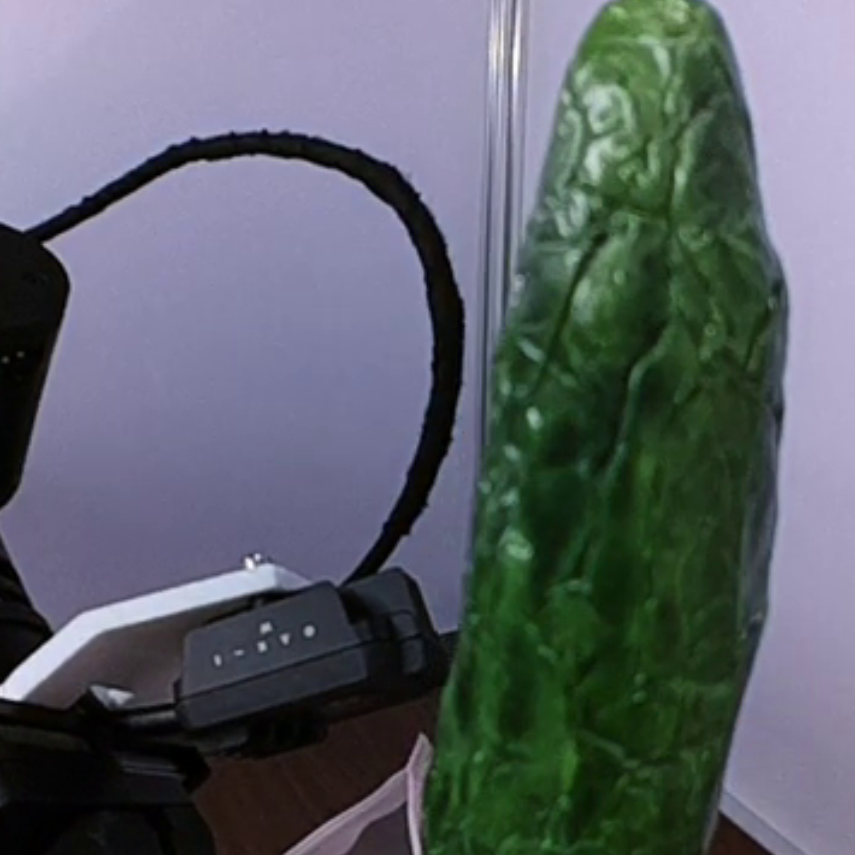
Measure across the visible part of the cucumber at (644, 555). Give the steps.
True size ≈ 2.3 cm
Edges: (475, 529), (766, 574)
Size in the image = sqrt((766 - 475)^2 + (574 - 529)^2) = 294 px
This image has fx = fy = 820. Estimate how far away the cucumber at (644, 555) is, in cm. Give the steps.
Distance = focal length * true size / size in the image = 820 * 2.3 / 294 = 6.4 cm
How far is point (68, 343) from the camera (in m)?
0.62
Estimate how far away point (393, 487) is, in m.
0.86
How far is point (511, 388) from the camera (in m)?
0.06
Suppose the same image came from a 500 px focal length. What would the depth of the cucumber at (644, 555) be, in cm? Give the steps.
Distance = focal length * true size / size in the image = 500 * 2.3 / 294 = 3.9 cm
